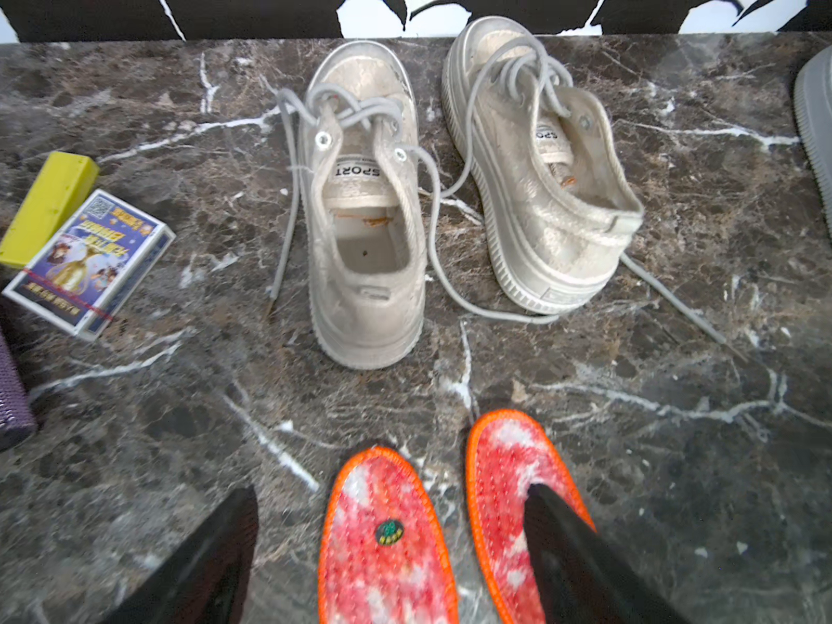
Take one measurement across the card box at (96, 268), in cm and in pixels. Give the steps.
Physical span ≈ 6.4 cm
Opposite edges: (54, 236), (130, 295)
Span in pixels = √((130 - 54)² + (295 - 236)²) = 96 px
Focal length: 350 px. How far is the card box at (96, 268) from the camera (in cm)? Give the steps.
Distance from the camera = focal length · physical span / span in pixels = 350 · 6.4 / 96 = 23.3 cm
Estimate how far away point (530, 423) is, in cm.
23.3
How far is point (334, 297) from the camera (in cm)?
20.3
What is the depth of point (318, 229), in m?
0.200
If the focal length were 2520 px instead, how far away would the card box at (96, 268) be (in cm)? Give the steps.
Distance from the camera = focal length · physical span / span in pixels = 2520 · 6.4 / 96 = 168.0 cm
